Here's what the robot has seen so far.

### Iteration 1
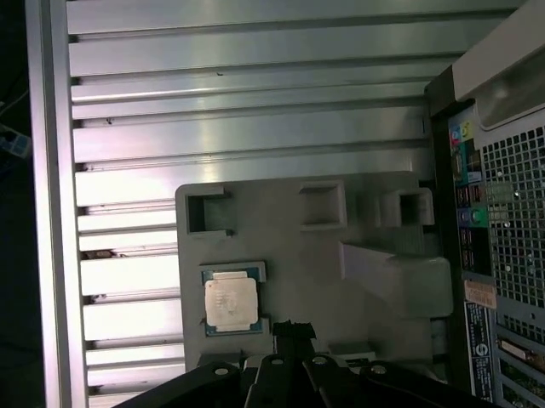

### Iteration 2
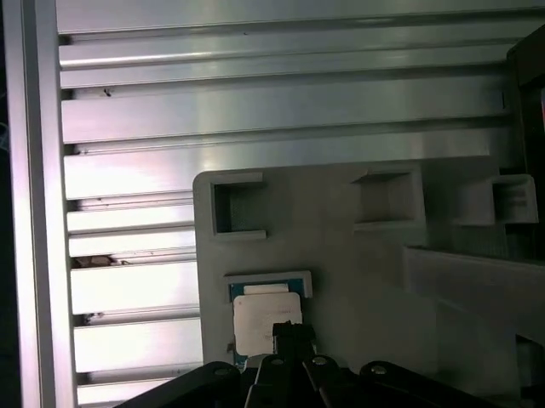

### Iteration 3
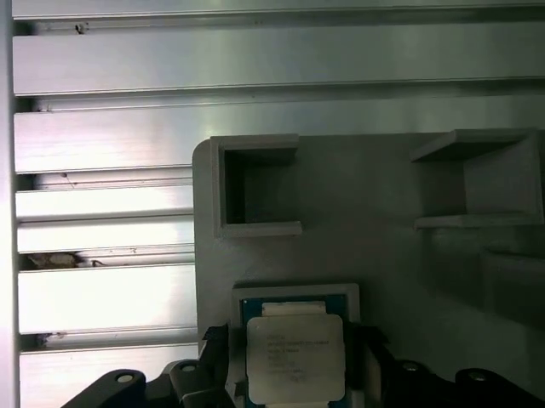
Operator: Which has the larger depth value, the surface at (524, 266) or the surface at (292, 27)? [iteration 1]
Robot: the surface at (292, 27)
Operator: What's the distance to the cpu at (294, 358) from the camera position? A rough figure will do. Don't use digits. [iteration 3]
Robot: one hundred forty-six millimetres
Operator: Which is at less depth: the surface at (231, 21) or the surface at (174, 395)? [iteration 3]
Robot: the surface at (174, 395)
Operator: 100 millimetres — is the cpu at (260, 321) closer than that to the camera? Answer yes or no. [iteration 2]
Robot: no
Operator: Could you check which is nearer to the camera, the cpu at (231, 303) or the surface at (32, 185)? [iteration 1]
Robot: the cpu at (231, 303)
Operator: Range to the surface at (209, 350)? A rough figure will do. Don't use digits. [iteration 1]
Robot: two hundred eighty-nine millimetres
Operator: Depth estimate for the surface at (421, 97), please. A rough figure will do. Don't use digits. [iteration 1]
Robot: three hundred eleven millimetres
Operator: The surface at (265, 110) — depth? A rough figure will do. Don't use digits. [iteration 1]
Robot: three hundred seven millimetres
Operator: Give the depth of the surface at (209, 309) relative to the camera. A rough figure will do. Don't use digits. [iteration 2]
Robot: two hundred twenty-five millimetres
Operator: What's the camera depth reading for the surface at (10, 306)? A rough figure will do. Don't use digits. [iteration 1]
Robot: one thousand seventy-four millimetres
